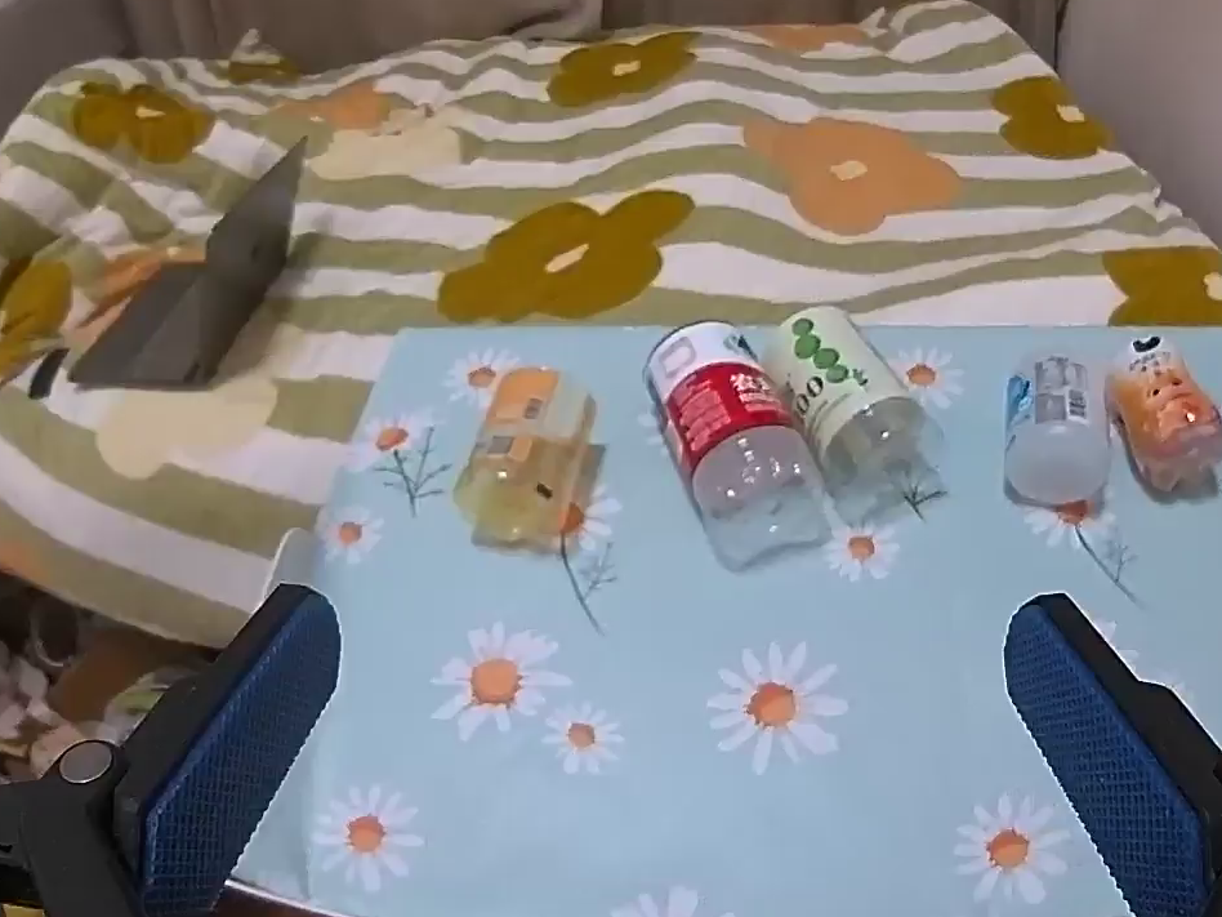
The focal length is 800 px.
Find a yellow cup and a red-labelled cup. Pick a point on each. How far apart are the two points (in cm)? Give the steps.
Yellow cup: pixel (529, 470), depth ≈ 39.2 cm
Red-labelled cup: pixel (728, 437), depth ≈ 39.7 cm
Offset in the image plane ≈ 10.1 cm
Depth offset = 39.7 - 39.2 = 0.5 cm
Straight-line distance = √(offset in the image plane² + depth offset²) = √(10.1² + 0.5²) = 10.1 cm
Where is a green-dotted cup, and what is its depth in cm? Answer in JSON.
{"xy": [851, 412], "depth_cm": 40.6}
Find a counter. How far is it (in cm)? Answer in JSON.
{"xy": [812, 805], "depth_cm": 31.0}
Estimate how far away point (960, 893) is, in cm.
27.0
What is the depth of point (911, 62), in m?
1.32
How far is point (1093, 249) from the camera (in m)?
0.77
